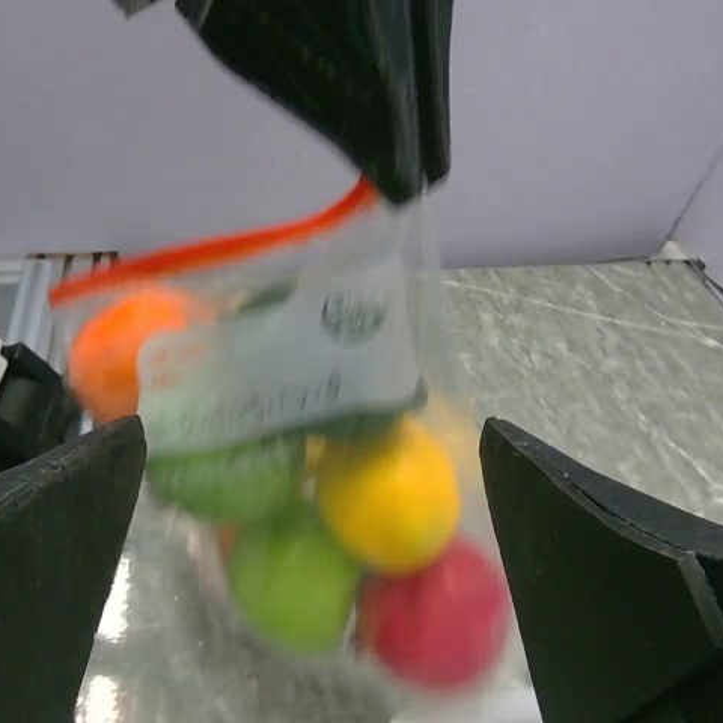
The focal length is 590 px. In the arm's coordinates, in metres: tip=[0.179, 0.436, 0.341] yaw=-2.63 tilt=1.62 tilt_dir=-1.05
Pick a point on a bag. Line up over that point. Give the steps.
Bag: pixel (280, 354)
Spot straight below the gripper: (275, 718)
Offset right in the picture ~ -0.010 m
Offset up in the picture ~ 0.062 m
Picture right, in the arm's axes = (cos(yaw), sin(yaw)) = (cos(-2.63), sin(-2.63)) = (-0.872, -0.490)
Picture up, in the arm's axes = (-sin(yaw), cos(yaw)) = (0.490, -0.872)
Move = offset right * picture right + offset up * picture up = -0.010 * (-0.872, -0.490) + 0.062 * (0.490, -0.872) = (0.039, -0.049) m
New position = tip + move = (0.179, 0.436) + (0.039, -0.049) = (0.218, 0.387) m
Distance to move = sqrt(0.039**2 + (-0.049)**2) = 0.063 m
Lined up already (within 0.02 m)? 0.063 >= 0.02, so no
